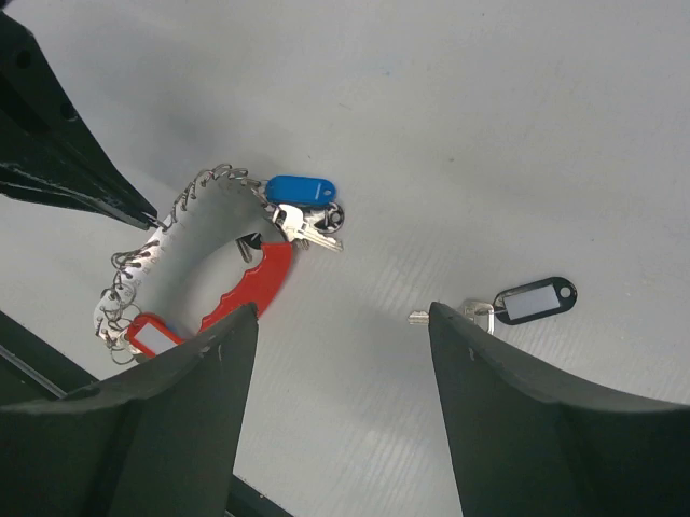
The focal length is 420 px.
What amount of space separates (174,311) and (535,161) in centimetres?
26.0

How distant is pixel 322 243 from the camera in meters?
0.29

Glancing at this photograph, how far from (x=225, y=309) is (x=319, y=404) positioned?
9.2cm

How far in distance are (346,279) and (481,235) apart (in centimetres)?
9.1

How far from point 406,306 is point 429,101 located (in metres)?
0.14

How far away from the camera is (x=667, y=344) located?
23.2 cm

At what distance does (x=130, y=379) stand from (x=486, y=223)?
228mm

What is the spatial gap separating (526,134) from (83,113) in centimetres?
35.4

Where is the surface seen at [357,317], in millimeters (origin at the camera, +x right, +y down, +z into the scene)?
(7, 35, 279)

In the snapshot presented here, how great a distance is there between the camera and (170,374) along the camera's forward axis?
8.5 centimetres

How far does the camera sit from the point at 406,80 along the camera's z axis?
0.29m

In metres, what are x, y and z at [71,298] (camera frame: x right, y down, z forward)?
(-0.224, 0.028, 0.340)

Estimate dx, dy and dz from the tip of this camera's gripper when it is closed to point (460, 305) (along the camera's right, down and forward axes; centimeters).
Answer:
(7.3, 0.8, 11.3)

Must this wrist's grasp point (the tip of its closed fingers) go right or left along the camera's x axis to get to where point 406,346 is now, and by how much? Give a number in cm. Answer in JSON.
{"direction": "right", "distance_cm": 4.0}

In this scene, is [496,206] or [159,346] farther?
[159,346]

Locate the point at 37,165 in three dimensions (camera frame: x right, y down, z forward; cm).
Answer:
(-14.4, -4.6, 19.4)

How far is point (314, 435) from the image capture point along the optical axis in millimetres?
278

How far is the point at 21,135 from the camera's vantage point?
18.3cm

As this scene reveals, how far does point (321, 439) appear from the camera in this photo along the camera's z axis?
0.908ft

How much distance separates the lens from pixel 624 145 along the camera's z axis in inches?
9.76

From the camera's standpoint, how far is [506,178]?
0.26 m

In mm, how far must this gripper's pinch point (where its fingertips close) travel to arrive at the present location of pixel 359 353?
134

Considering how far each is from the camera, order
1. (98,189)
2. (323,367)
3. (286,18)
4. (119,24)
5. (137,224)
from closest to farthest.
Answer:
(98,189), (137,224), (323,367), (286,18), (119,24)

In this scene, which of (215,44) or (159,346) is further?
(215,44)

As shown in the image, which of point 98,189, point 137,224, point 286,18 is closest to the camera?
point 98,189

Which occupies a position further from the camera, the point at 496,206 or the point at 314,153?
the point at 314,153

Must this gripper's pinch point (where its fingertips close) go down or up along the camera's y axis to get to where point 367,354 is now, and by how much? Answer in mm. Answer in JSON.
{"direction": "down", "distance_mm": 42}
